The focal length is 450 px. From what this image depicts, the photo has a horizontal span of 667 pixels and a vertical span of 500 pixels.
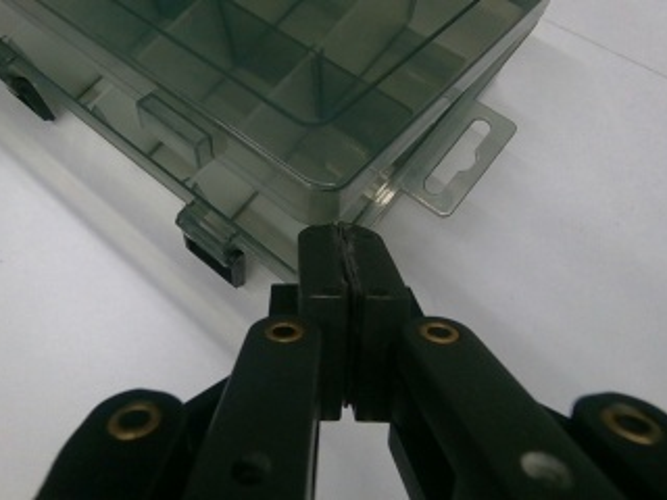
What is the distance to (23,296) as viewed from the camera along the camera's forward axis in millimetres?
169

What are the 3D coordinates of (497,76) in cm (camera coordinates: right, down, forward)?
(6.9, -7.4, 19.7)

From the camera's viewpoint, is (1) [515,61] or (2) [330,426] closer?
(2) [330,426]

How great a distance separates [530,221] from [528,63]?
73 mm

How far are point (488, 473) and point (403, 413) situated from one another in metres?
0.028

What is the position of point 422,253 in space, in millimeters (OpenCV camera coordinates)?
(33, 1, 174)

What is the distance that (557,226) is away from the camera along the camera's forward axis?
17.8 centimetres

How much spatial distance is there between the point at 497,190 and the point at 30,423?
0.642 feet

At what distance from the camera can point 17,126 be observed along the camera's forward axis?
0.634 ft

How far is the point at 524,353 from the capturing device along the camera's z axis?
163mm

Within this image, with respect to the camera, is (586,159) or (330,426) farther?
(586,159)

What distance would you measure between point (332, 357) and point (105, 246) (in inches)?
5.24

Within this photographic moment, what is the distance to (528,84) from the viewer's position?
0.646ft

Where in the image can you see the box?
[276, 84]

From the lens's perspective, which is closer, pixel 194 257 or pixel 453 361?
pixel 453 361

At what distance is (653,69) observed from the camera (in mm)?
199

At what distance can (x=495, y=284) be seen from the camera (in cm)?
17.1

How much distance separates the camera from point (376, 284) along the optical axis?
0.271ft
